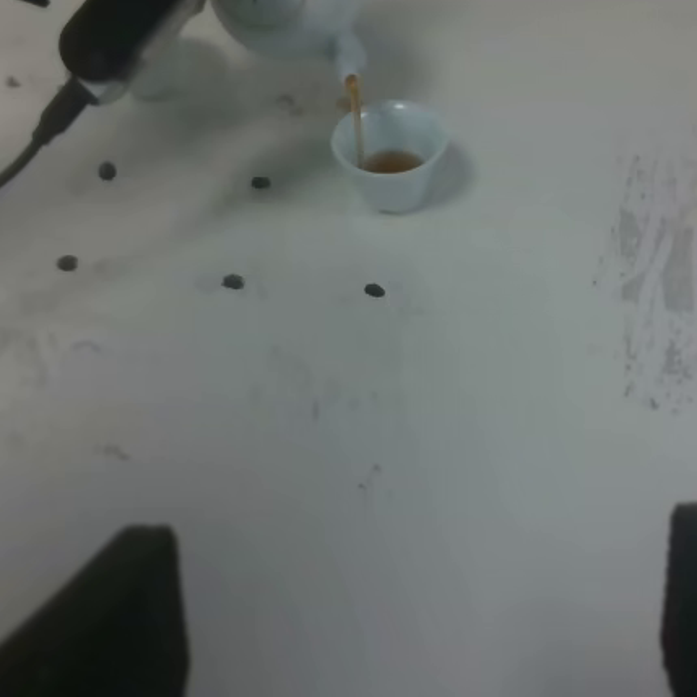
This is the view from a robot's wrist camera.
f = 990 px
| fingertip-to-thin brown stream near column 354, row 101 lateral offset | 0.3 centimetres left |
